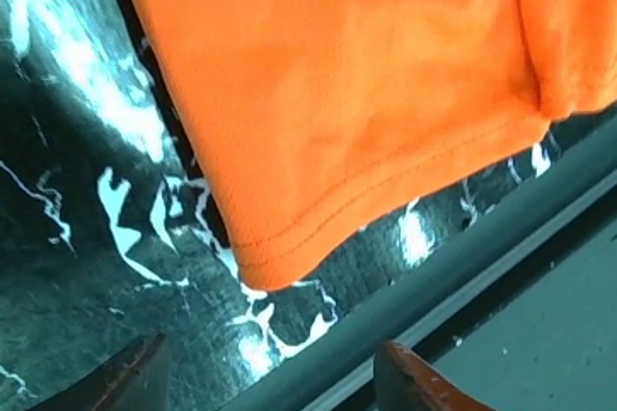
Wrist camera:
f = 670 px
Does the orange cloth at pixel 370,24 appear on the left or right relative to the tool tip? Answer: right
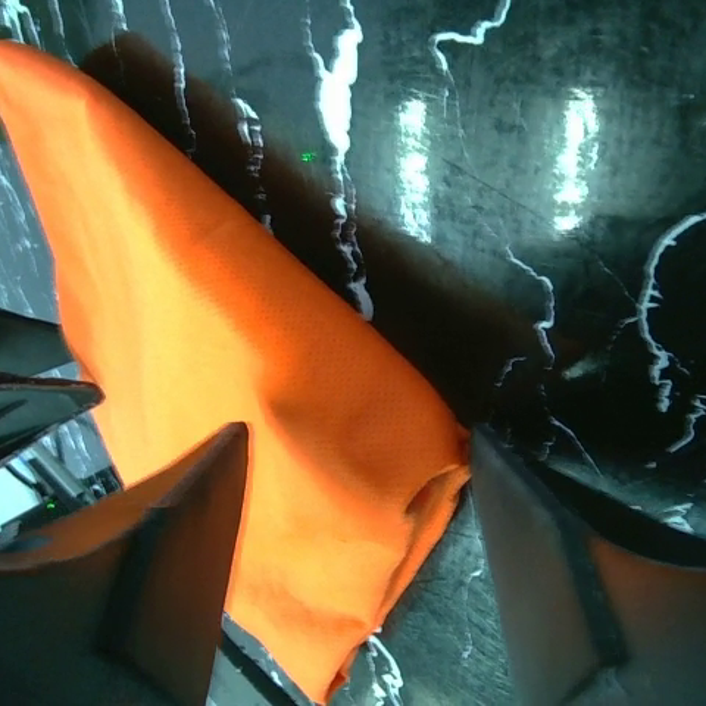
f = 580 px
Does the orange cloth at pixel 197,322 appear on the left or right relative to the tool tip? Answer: left
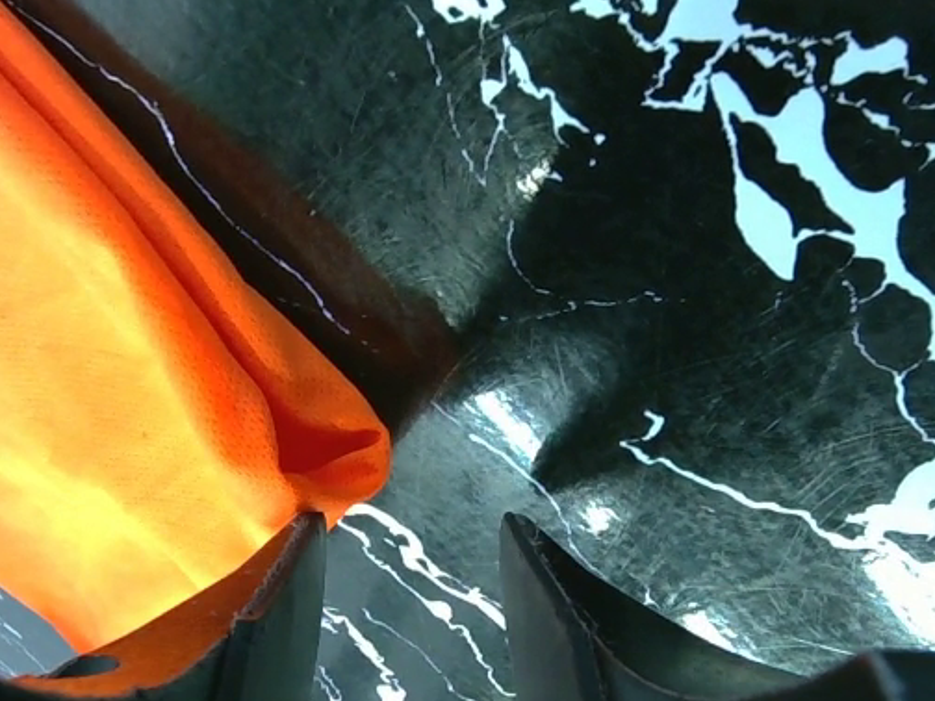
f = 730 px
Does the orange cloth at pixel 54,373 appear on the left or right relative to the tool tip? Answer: left
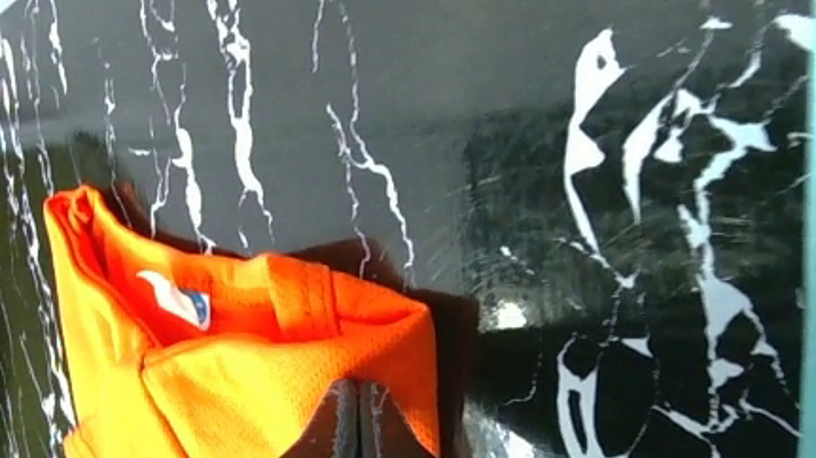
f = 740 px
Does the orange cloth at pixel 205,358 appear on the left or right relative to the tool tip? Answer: left
